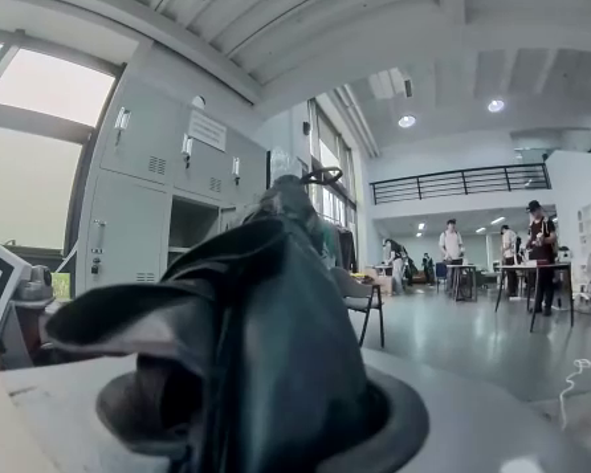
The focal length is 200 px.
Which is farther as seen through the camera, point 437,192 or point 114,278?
point 437,192

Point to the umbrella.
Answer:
[263, 301]

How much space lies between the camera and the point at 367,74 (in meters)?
1.387

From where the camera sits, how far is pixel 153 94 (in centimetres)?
60.5

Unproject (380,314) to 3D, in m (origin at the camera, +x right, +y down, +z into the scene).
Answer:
(0.833, 0.735, 1.819)

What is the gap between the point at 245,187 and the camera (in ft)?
3.465

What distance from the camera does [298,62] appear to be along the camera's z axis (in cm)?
153.6

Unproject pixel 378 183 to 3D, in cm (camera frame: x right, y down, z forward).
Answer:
(244.0, -153.6, 571.8)

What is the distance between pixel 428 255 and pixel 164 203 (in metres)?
6.127

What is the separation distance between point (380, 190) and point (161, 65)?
5784 millimetres

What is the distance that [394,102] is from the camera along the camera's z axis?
4.282 m

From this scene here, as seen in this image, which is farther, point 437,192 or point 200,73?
point 437,192

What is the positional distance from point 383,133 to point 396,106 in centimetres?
102.1

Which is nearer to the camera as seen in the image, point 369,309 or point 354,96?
point 369,309

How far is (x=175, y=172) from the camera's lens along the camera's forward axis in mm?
706

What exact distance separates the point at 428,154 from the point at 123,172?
6.632m

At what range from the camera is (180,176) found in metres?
0.727

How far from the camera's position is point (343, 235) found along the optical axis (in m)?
2.884
